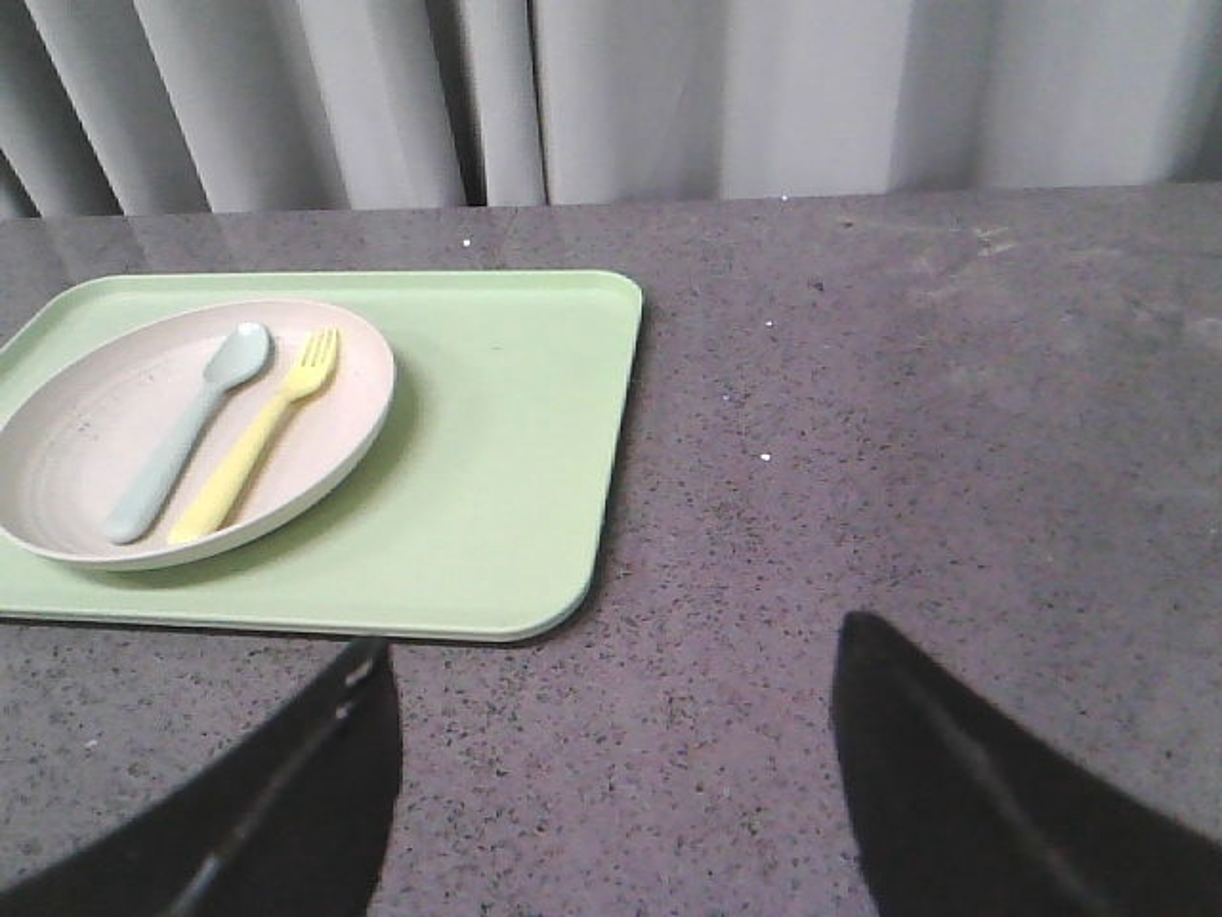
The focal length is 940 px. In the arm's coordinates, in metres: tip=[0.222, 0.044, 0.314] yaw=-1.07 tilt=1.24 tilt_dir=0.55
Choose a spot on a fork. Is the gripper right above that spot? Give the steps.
Fork: at (312, 371)
Going straight down, the gripper lands: below the image
Gap right in the image ≈ -0.195 m
Gap up in the image ≈ 0.353 m
Image right, in the arm's axes = (cos(yaw), sin(yaw)) = (cos(-1.07), sin(-1.07)) = (0.480, -0.877)
Image up, in the arm's axes = (-sin(yaw), cos(yaw)) = (0.877, 0.480)
Move = gap right × image right + gap up × image up = -0.195 × (0.480, -0.877) + 0.353 × (0.877, 0.480) = (0.216, 0.340) m
New position = tip + move = (0.222, 0.044) + (0.216, 0.340) = (0.438, 0.384) m
Length of the move = √(0.216² + 0.340²) = 0.403 m
Lined up (within 0.02 m)? 0.403 ≥ 0.02, so no
